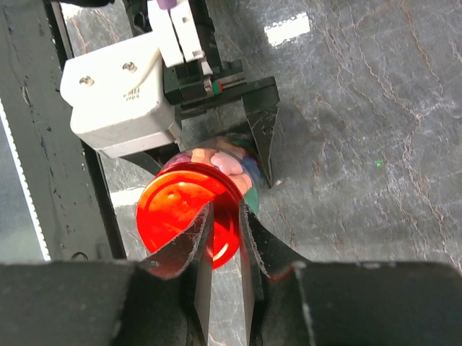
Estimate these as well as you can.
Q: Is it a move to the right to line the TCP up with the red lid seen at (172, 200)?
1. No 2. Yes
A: 1
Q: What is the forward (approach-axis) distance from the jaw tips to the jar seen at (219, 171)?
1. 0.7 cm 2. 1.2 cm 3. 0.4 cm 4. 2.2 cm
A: 4
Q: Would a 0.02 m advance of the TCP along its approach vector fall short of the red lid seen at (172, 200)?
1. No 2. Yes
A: 1
